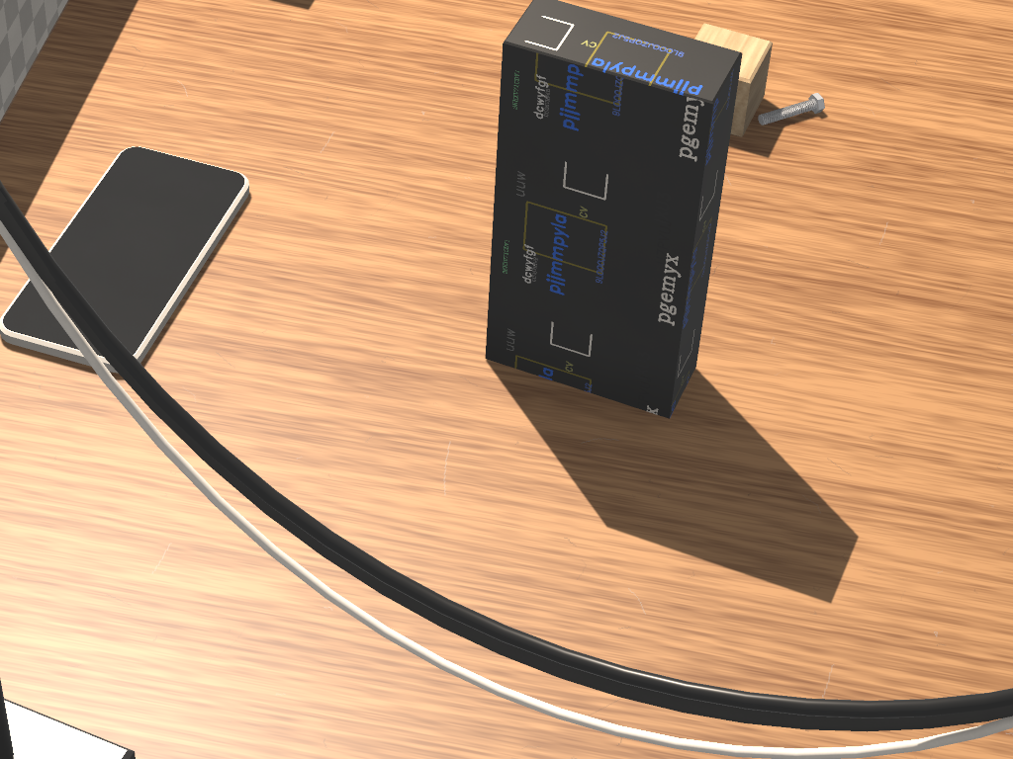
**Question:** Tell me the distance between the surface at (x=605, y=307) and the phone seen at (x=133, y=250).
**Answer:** around 24.1 cm

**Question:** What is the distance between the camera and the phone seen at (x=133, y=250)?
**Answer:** around 112.2 cm

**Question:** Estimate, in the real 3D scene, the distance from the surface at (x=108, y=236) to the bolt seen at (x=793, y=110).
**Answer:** around 36.5 cm

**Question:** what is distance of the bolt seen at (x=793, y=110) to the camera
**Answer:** around 122.4 cm

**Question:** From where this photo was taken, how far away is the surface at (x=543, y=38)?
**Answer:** around 96.3 cm

